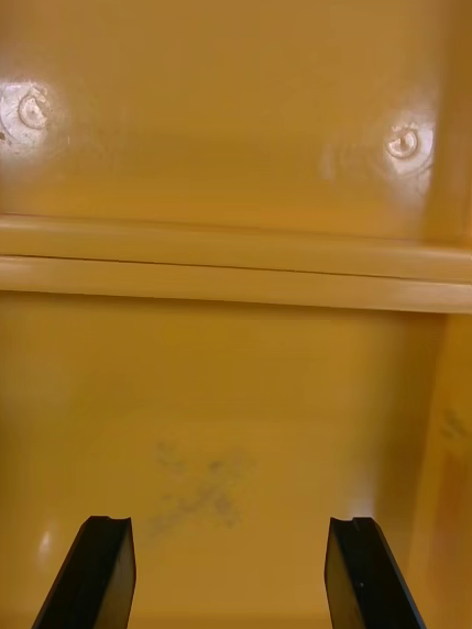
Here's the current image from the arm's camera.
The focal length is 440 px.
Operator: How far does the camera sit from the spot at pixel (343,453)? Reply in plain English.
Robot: The depth is 0.284 m.
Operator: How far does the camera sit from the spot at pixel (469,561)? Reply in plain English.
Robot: The depth is 0.257 m.
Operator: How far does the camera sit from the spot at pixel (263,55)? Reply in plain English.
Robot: The depth is 0.240 m.
